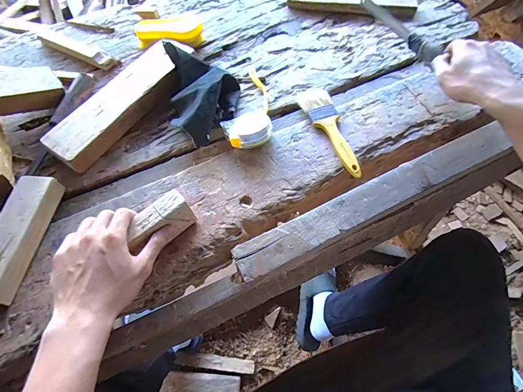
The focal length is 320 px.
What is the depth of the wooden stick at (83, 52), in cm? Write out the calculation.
Edges: (38, 32), (116, 65)
Real size across the view ≈ 16.2 cm
Apparent size = √((116 − 38)² + (65 − 32)²) = 85 px
Depth = focal length × real size ÷ apparent size = 320 × 16.2 ÷ 85 = 61.0 cm
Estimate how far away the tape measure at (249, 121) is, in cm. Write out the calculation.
Edges: (265, 86), (231, 145)
Real size across the view ≈ 11.4 cm
Apparent size = √((265 − 231)² + (145 − 86)²) = 68 px
Depth = focal length × real size ÷ apparent size = 320 × 11.4 ÷ 68 = 53.6 cm
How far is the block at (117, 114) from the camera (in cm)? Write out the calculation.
Edges: (58, 158), (172, 61)
Real size across the view ≈ 24.8 cm
Apparent size = √((172 − 58)² + (158 − 61)²) = 150 px
Depth = focal length × real size ÷ apparent size = 320 × 24.8 ÷ 150 = 52.9 cm
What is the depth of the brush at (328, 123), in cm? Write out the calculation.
Edges: (301, 92), (361, 176)
Real size across the view ≈ 16.3 cm
Apparent size = √((361 − 301)² + (176 − 92)²) = 103 px
Depth = focal length × real size ÷ apparent size = 320 × 16.3 ÷ 103 = 50.6 cm
